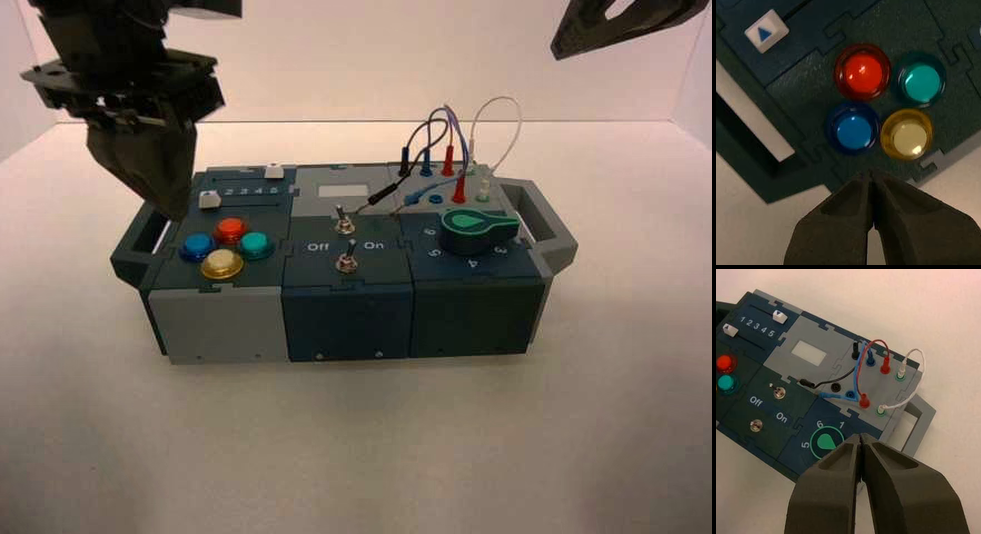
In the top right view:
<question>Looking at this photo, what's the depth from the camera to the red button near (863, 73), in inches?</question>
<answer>6.4 inches</answer>
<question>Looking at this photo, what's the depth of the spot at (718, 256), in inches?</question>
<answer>11.9 inches</answer>
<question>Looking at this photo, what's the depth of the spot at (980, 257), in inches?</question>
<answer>2.8 inches</answer>
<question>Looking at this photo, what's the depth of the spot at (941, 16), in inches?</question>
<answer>6.5 inches</answer>
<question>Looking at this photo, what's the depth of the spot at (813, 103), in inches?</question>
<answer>6.8 inches</answer>
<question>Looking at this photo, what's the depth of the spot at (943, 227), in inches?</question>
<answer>3.1 inches</answer>
